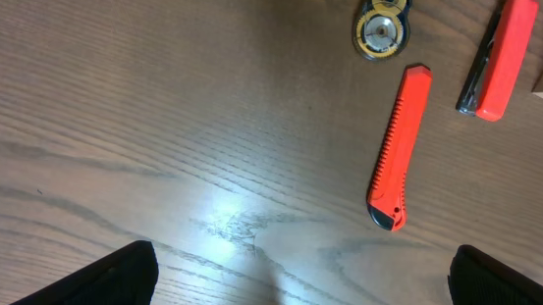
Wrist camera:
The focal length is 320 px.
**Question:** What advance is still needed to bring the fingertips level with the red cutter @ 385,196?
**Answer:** 16.5cm more.

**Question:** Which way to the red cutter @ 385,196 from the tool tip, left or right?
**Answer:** Confirmed: right.

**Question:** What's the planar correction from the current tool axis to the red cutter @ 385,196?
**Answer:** Move 7.5cm right and 9.1cm down.

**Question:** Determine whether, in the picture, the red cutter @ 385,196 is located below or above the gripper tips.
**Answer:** In the picture, the red cutter @ 385,196 is above the gripper tips.

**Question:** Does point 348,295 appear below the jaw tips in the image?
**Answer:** Yes.

